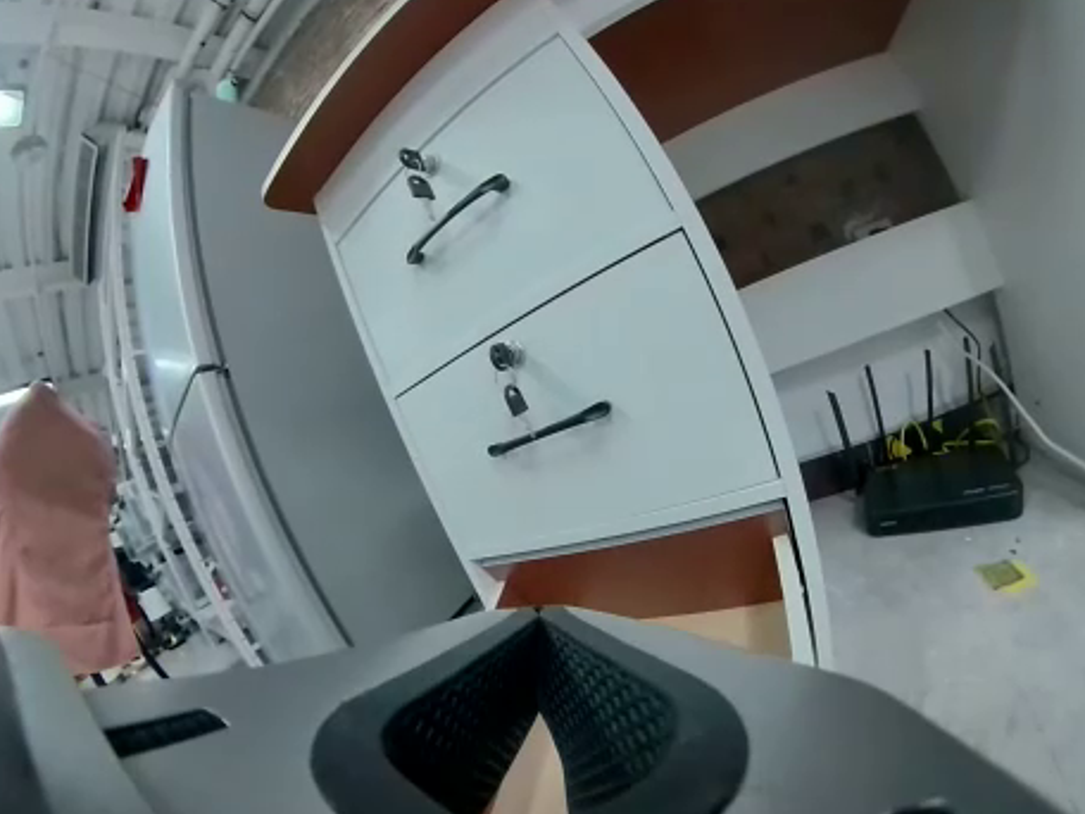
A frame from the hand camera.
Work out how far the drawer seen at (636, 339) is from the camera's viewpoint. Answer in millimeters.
Maybe 225 mm.

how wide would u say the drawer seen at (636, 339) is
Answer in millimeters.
About 177 mm.

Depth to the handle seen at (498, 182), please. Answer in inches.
Approximately 8.8 in.

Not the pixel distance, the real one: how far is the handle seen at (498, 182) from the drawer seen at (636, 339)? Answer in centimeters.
Best guess: 14.9 cm.

